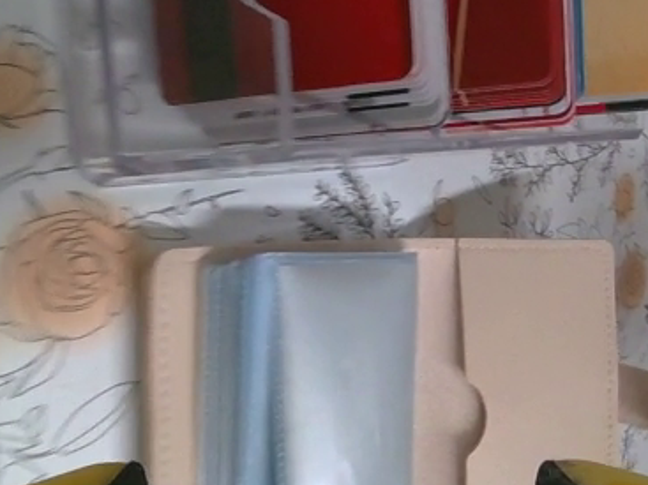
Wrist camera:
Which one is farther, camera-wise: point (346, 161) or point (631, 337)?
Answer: point (631, 337)
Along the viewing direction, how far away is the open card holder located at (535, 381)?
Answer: 8.3 inches
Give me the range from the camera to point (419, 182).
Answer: 8.3 inches
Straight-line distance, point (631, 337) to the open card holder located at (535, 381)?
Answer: 5.1 inches
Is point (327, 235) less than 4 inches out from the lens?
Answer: no
